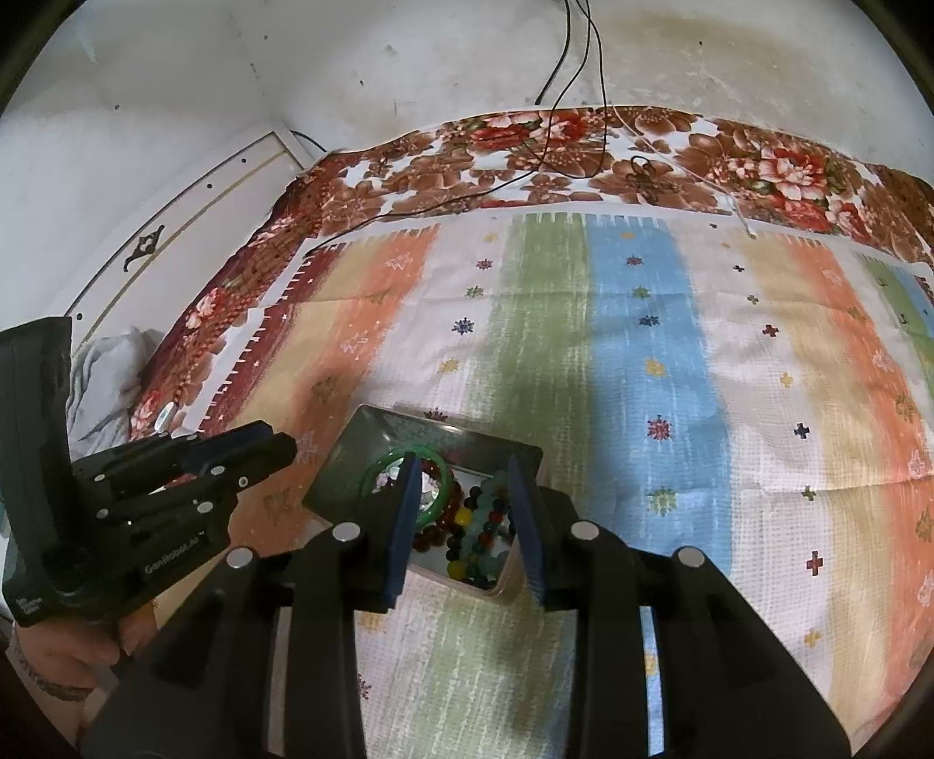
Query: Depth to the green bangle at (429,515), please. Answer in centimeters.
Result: 25.2 centimeters
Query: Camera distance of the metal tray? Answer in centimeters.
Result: 27.2 centimeters
